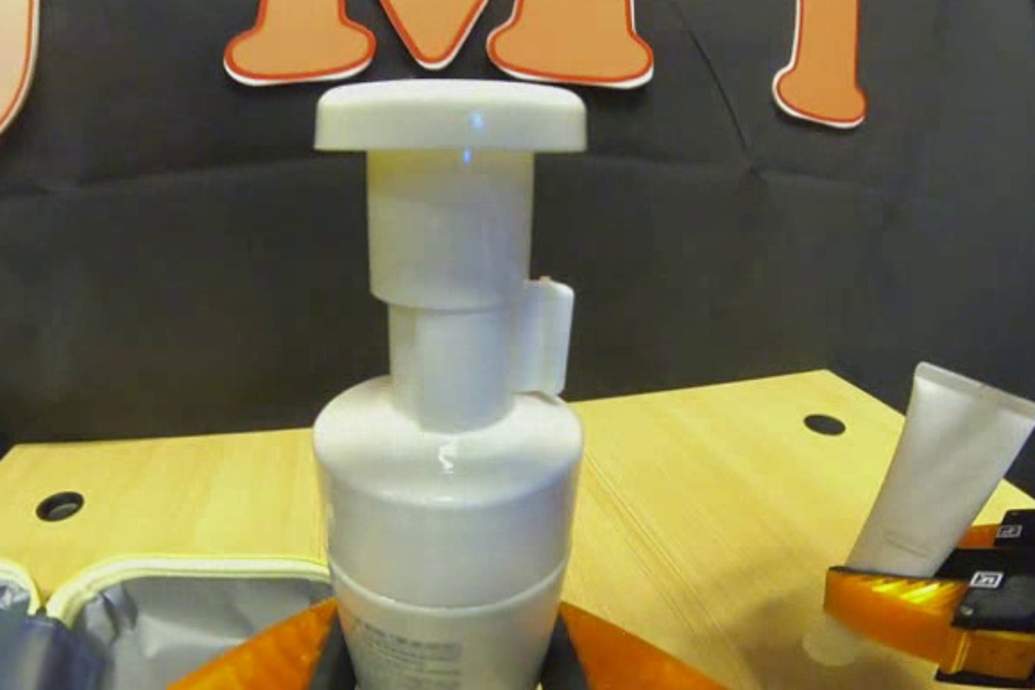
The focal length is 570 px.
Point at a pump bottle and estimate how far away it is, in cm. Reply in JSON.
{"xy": [448, 522], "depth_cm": 8.2}
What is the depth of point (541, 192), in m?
0.521
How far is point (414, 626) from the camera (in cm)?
9.3
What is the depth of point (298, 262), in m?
0.514
